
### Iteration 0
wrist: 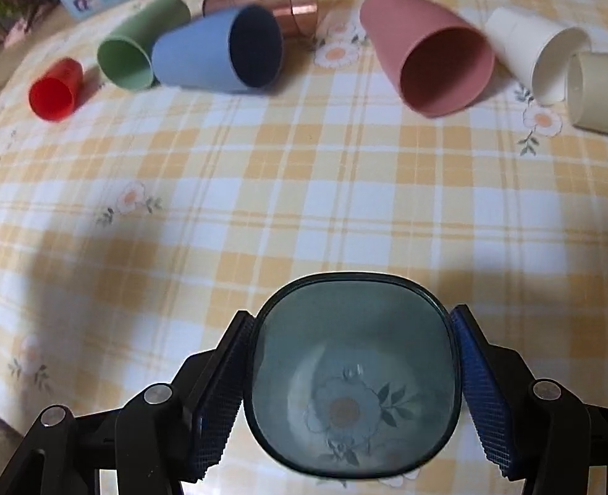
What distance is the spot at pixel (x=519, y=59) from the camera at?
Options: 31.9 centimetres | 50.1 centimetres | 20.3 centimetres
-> 20.3 centimetres

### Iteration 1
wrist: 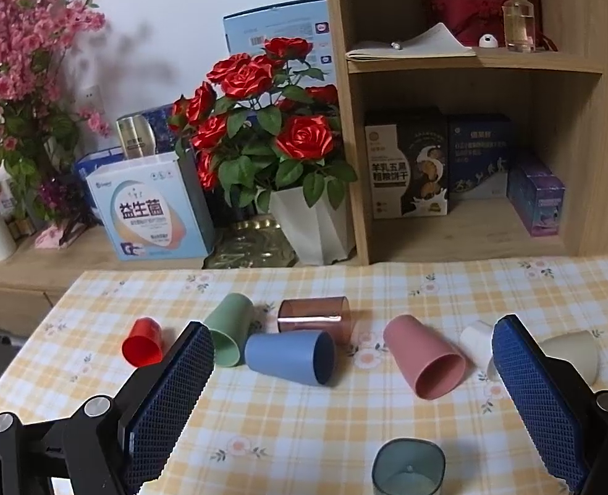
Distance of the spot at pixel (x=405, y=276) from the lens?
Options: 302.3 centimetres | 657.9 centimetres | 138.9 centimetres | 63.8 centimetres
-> 63.8 centimetres
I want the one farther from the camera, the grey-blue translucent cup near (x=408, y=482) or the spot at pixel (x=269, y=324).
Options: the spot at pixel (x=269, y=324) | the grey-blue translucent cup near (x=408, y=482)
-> the spot at pixel (x=269, y=324)
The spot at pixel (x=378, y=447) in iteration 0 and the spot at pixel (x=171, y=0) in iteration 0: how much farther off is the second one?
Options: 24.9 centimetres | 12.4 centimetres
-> 24.9 centimetres
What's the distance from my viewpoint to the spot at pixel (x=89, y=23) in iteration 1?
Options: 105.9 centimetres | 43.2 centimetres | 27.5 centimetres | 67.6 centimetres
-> 67.6 centimetres
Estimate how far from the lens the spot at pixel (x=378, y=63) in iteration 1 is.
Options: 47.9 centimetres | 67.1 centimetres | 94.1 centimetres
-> 47.9 centimetres
